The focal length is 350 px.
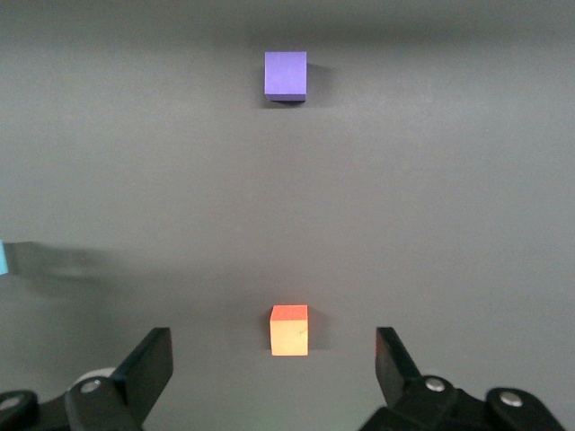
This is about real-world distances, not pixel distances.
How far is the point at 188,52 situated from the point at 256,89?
0.127 m

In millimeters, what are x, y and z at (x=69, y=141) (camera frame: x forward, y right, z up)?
(599, -383, 131)

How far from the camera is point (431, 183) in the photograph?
581 millimetres

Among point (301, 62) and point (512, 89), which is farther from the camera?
point (512, 89)

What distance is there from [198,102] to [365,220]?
345 millimetres

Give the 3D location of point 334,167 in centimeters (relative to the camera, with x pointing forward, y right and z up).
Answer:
(58.5, 7.5, 8.3)

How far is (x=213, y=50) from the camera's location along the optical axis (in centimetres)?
56.4

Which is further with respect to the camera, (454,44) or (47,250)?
(47,250)

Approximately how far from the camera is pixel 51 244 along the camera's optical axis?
24.88 inches

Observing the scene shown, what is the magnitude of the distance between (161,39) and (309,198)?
0.359m

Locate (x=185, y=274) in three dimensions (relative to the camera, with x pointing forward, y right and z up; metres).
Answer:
(0.629, -0.189, -0.104)

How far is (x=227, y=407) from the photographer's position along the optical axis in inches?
26.35

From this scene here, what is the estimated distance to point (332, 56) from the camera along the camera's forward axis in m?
0.557

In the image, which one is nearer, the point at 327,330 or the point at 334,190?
the point at 334,190

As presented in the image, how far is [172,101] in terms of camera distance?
580 millimetres

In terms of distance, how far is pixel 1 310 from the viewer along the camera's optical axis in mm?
659

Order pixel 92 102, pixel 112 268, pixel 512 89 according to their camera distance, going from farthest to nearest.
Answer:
pixel 112 268 > pixel 92 102 > pixel 512 89

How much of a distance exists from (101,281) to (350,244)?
0.462 meters

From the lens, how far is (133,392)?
118 mm

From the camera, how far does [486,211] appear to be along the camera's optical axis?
58.4 cm

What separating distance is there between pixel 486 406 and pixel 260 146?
52.6cm

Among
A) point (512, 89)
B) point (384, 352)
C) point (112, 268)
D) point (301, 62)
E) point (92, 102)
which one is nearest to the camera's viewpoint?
point (384, 352)

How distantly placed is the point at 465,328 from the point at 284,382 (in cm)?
34.8
